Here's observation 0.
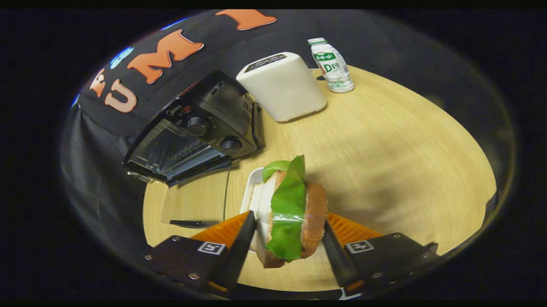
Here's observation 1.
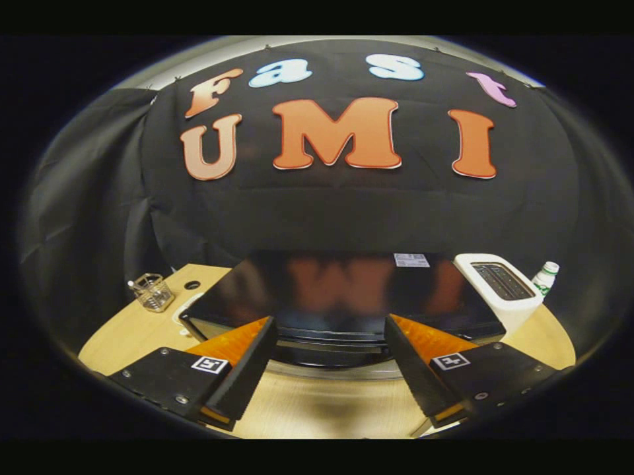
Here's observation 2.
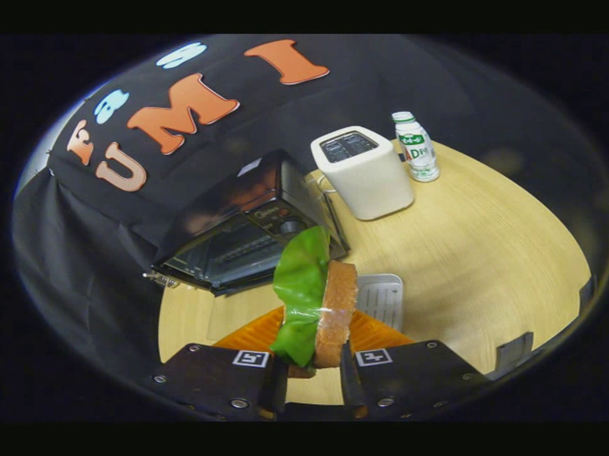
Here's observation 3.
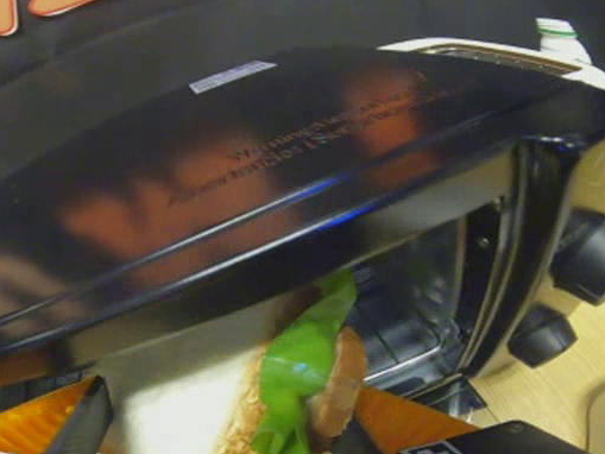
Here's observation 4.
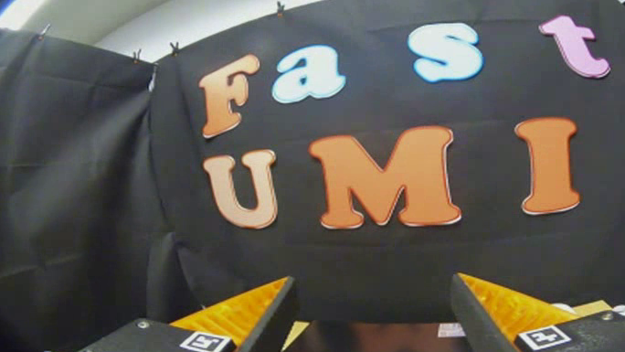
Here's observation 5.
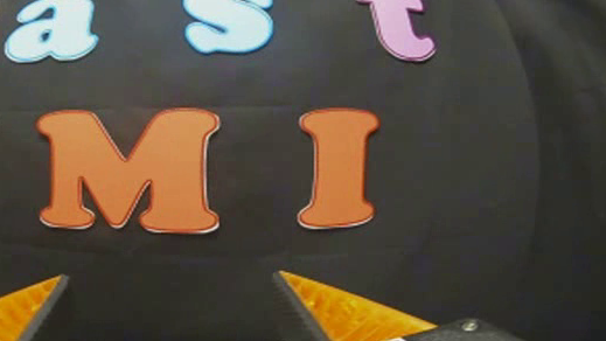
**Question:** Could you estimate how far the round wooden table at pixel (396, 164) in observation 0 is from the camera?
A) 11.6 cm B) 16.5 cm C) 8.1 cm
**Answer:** B

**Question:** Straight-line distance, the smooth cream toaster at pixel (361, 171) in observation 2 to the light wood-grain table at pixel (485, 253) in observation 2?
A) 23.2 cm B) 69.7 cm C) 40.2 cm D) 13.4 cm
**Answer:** A

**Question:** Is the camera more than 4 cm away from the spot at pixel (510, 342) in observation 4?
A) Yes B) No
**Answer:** A

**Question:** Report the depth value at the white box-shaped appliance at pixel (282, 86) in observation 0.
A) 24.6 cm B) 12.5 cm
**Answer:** A

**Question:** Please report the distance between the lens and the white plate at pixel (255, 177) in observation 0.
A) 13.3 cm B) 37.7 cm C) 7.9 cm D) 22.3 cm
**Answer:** D

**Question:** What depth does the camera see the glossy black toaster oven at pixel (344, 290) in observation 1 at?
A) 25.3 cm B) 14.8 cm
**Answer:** A

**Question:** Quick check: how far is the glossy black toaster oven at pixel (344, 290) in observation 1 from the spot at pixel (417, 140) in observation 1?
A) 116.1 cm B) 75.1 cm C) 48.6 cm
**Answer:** C

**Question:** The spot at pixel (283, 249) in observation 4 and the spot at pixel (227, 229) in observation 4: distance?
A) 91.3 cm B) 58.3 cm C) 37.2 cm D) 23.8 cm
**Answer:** D

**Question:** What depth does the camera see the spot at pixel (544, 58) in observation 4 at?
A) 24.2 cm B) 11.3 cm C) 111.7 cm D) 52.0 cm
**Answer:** D

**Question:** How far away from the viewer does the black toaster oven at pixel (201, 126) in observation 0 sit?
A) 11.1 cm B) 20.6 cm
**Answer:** B

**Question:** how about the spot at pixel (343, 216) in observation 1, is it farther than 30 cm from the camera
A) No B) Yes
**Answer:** B

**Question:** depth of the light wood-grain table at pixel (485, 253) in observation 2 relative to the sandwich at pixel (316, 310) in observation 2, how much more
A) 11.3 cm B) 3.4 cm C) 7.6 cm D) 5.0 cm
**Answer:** A

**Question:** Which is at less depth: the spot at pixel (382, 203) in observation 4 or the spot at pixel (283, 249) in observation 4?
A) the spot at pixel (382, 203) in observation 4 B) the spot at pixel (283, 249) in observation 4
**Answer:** A

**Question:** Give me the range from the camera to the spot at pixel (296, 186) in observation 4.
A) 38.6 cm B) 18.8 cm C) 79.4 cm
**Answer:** C

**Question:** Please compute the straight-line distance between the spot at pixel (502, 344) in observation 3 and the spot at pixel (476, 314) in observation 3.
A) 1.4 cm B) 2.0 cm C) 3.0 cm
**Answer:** C

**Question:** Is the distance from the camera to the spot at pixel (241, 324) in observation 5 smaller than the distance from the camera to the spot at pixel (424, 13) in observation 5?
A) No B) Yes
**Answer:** B

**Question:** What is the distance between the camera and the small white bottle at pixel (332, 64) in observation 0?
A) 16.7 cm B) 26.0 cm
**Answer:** B

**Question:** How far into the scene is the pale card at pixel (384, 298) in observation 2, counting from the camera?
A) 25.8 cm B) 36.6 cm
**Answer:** A

